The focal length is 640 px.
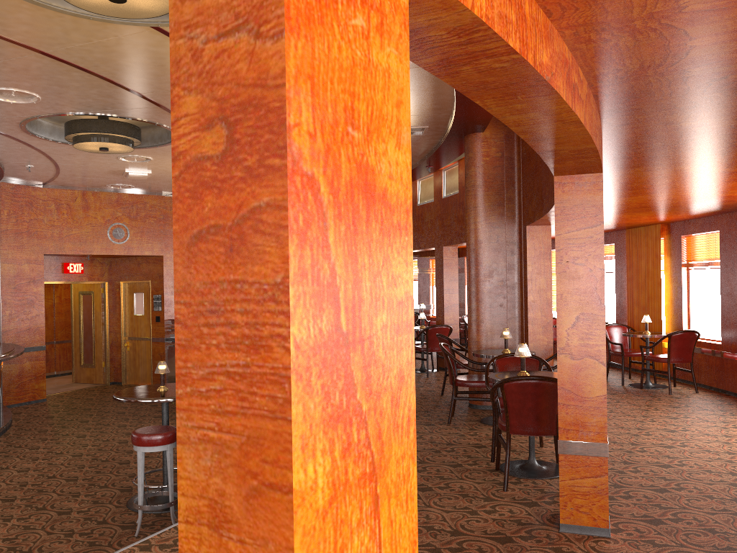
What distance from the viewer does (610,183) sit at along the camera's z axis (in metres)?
5.33

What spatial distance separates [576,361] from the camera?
365 cm

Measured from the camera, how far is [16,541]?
4710 millimetres

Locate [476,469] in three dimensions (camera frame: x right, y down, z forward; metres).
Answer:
(0.83, 1.43, 4.93)

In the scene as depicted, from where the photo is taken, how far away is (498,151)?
726 cm

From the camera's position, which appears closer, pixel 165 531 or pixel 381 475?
pixel 381 475

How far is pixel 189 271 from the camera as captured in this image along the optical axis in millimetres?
1046

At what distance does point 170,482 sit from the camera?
4.84 m

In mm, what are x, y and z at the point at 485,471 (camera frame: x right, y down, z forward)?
(897, 1425, 4894)

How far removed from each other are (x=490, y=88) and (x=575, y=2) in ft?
1.09

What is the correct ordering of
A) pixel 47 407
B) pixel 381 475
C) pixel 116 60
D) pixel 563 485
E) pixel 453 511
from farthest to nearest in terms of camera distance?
pixel 47 407
pixel 116 60
pixel 453 511
pixel 563 485
pixel 381 475

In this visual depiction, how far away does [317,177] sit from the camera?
38.0 inches

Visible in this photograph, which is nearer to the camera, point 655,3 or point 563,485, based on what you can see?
point 655,3

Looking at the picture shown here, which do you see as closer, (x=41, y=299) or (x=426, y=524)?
(x=426, y=524)

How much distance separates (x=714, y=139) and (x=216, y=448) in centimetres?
366

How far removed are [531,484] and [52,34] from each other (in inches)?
181

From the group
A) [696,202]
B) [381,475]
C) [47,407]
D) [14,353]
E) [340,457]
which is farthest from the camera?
[47,407]

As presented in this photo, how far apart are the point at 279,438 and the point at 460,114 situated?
5.99 metres

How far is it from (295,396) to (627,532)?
3403 millimetres

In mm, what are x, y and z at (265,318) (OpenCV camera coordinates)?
(-151, 49, 943)

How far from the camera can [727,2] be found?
6.11ft

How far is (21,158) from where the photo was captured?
8.51m

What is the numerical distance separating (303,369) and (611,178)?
183 inches
